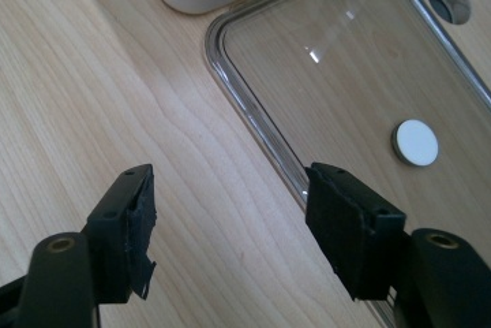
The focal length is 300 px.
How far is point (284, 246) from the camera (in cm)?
18.3
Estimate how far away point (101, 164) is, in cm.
16.8
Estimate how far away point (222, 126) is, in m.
0.191
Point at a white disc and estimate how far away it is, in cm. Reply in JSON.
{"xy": [416, 144], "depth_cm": 21.6}
